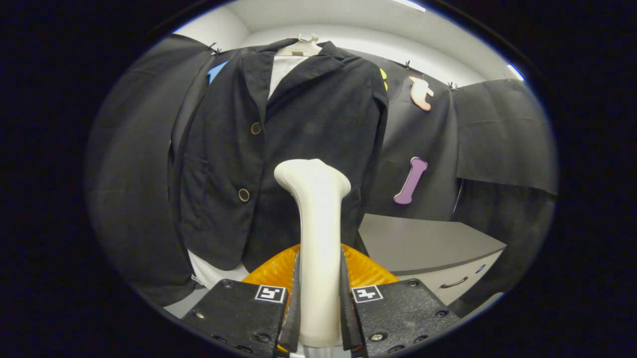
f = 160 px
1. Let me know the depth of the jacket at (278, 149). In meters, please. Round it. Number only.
0.25
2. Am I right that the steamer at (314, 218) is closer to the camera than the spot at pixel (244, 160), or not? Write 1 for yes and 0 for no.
1
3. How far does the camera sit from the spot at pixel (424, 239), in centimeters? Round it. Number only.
30
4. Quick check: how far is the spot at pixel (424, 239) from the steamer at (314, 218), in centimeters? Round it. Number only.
33
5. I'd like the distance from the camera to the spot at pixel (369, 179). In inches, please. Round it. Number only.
11
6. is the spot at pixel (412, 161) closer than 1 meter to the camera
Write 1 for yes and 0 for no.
1
